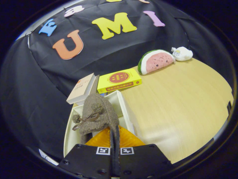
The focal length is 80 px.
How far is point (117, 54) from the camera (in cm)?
69.3
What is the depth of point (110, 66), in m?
0.757
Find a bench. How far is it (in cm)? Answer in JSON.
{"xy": [180, 104], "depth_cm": 24.9}
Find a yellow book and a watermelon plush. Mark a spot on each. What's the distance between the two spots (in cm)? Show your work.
Yellow book: at (119, 80), depth ≈ 48.1 cm
Watermelon plush: at (155, 61), depth ≈ 44.7 cm
Difference in the image plane ≈ 27.4 cm
Depth difference = 48.1 - 44.7 = 3.4 cm
Distance = sqrt(difference in the image plane^2 + depth difference^2) = sqrt(27.4^2 + 3.4^2) = 27.6 cm
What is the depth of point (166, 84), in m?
0.381
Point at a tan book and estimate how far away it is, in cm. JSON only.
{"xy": [82, 89], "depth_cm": 48.0}
